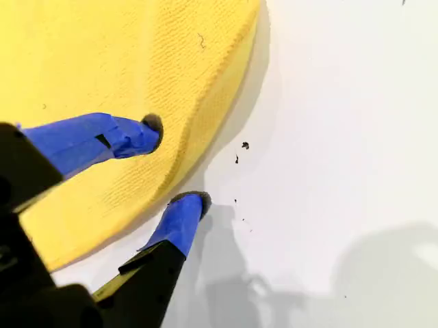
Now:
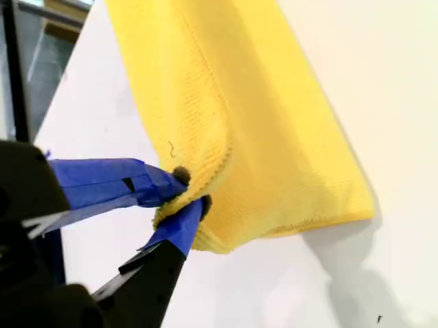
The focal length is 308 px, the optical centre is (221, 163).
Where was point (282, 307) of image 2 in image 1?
out of view
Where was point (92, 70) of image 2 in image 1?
out of view
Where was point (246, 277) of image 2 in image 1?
out of view
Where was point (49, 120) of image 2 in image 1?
out of view
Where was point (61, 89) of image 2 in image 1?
out of view
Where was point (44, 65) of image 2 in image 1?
out of view
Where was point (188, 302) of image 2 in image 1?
out of view
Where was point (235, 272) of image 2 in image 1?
out of view
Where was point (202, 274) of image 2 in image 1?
out of view
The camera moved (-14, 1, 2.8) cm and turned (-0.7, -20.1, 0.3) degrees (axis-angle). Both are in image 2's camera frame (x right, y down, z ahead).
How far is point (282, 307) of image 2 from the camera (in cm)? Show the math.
Match in image 1: out of view, so can't triangulate
Depth by eye ≈ 26.6 cm
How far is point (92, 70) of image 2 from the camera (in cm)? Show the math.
Match in image 1: out of view, so can't triangulate
Depth by eye ≈ 66.2 cm
